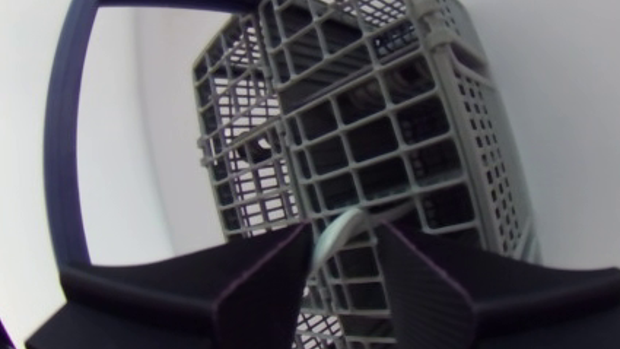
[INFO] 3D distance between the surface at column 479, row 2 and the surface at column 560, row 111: 9 cm
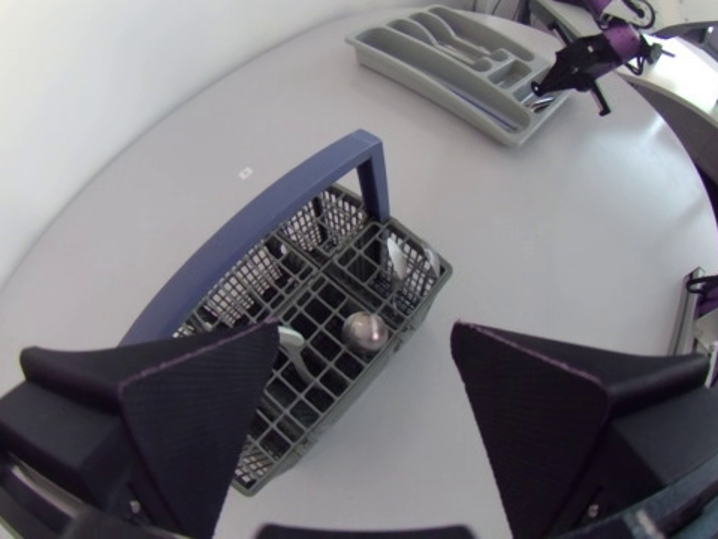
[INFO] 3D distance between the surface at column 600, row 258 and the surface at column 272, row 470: 44 cm
